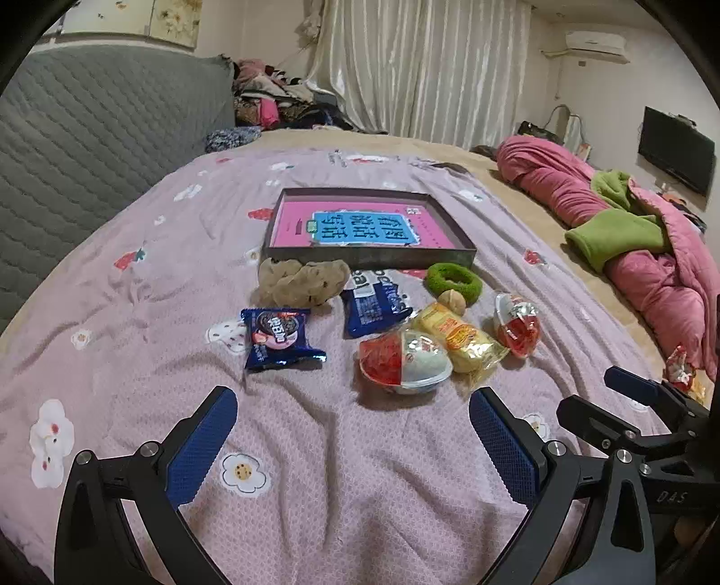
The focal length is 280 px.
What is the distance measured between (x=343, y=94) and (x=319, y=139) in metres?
1.411

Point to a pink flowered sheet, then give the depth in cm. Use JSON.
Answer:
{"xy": [315, 472], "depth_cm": 16.7}

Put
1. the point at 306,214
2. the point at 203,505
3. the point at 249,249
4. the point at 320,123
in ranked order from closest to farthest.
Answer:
the point at 203,505 < the point at 249,249 < the point at 306,214 < the point at 320,123

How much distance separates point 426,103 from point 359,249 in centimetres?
272.8

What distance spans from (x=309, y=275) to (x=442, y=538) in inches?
9.92

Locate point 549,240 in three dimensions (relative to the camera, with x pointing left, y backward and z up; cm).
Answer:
(-48.0, -55.2, 16.8)

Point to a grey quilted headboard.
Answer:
(90, 134)

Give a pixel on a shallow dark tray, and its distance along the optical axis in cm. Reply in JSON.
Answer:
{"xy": [370, 260], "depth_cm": 37.3}

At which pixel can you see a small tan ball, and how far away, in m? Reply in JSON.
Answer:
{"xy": [452, 301], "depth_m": 0.288}

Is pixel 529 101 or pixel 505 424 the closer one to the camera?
pixel 505 424

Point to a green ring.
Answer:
(454,280)

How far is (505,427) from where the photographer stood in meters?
0.079

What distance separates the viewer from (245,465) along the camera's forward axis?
0.165 metres

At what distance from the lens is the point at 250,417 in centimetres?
19.3

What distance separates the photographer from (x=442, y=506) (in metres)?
0.148

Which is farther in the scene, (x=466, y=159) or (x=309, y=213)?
(x=466, y=159)

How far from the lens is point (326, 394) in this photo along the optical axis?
0.709 feet

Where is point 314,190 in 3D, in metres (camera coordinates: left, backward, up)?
(0.081, -0.516, 0.235)

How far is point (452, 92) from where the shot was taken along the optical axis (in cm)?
205.9

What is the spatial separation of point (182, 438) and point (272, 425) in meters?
0.132

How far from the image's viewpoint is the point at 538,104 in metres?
2.059

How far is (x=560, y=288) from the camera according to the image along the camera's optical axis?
14.60 inches

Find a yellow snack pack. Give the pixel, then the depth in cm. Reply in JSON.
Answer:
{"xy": [463, 337], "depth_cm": 23.9}
